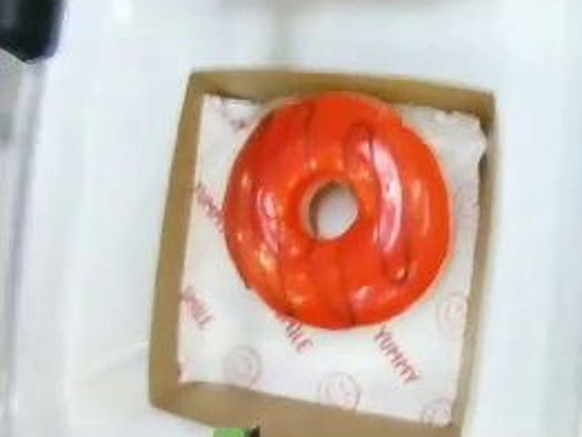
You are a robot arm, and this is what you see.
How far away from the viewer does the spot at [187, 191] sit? 34.3 cm
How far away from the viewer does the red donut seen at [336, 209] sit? 33.2 cm
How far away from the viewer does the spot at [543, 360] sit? 30.2 cm
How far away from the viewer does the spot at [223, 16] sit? 36.6 cm
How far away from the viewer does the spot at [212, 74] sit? 33.0 cm
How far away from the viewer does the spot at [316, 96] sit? 31.9 cm
